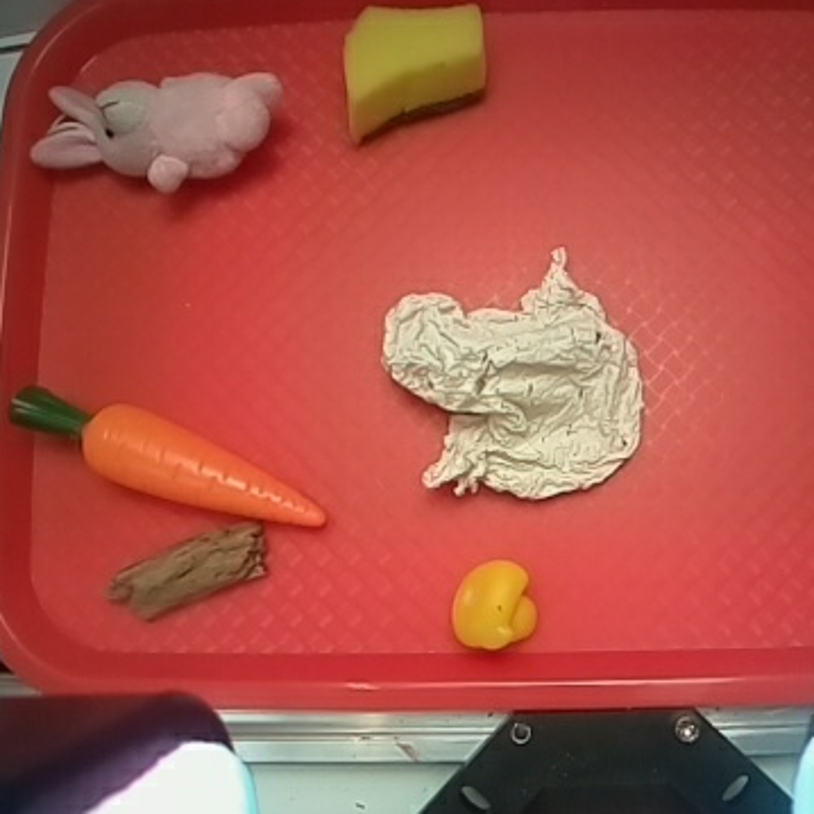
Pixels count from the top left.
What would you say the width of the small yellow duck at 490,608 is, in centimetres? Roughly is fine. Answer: ~3 cm
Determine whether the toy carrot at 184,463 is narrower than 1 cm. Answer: No
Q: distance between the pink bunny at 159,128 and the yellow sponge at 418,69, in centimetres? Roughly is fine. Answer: ~10 cm
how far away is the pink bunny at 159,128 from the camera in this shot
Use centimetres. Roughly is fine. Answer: ~28 cm
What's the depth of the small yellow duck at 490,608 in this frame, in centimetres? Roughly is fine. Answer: ~26 cm
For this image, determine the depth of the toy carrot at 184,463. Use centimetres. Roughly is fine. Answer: ~28 cm
